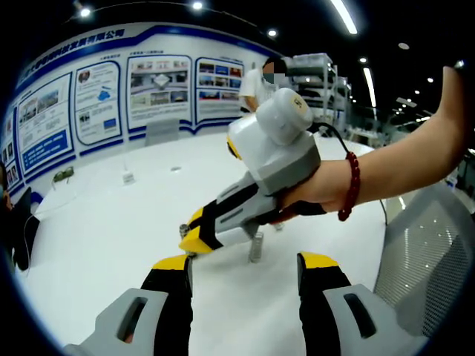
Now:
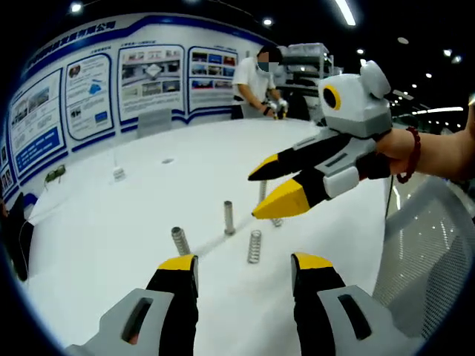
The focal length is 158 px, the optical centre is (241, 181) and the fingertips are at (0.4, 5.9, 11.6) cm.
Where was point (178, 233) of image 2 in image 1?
[185, 229]
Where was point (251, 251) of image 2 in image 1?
[253, 251]
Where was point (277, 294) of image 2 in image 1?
[278, 292]
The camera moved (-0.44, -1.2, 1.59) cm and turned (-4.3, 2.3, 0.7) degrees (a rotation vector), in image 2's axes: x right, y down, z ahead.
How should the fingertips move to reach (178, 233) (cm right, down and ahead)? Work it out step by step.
Match in image 1: (185, 229)
Lens distortion: small
Without the rotation = (185, 229) rotated by (4.3, -2.3, -0.7) degrees = (179, 218)
Disparity in y = 218 - 233 = -15 px
Pixels from centre = 218 - 181 = 37 px
Depth = (focal length × move down - pixels from centre × move ahead) / disparity = (158 × (-1.2) - 37 × 1.59) / (-15) = (-189.6 - 58.83) / (-15) = -248.43 / (-15) = 16.6 cm
Right of the camera ≈ -7.4 cm
Down from the camera ≈ 6.0 cm
Offset = (right, down, depth) - fingertips = (-7.4, 6.0, 16.6) - (0.4, 5.9, 11.6) = (-7.8, 0.1, 5.0) cm
Between the fingers? no
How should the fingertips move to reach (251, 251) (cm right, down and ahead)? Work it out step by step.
Match in image 1: (253, 251)
Lens distortion: small
Without the rotation = (253, 251) rotated by (4.3, -2.3, -0.7) degrees = (247, 237)
Disparity in y = 237 - 251 = -14 px
Pixels from centre = 237 - 181 = 56 px
Depth = (focal length × move down - pixels from centre × move ahead) / disparity = (158 × (-1.2) - 56 × 1.59) / (-14) = (-189.6 - 89.04) / (-14) = -278.64 / (-14) = 19.9 cm
Right of the camera ≈ 1.3 cm
Down from the camera ≈ 9.5 cm
Offset = (right, down, depth) - fingertips = (1.3, 9.5, 19.9) - (0.4, 5.9, 11.6) = (0.9, 3.6, 8.3) cm
Between the fingers? no
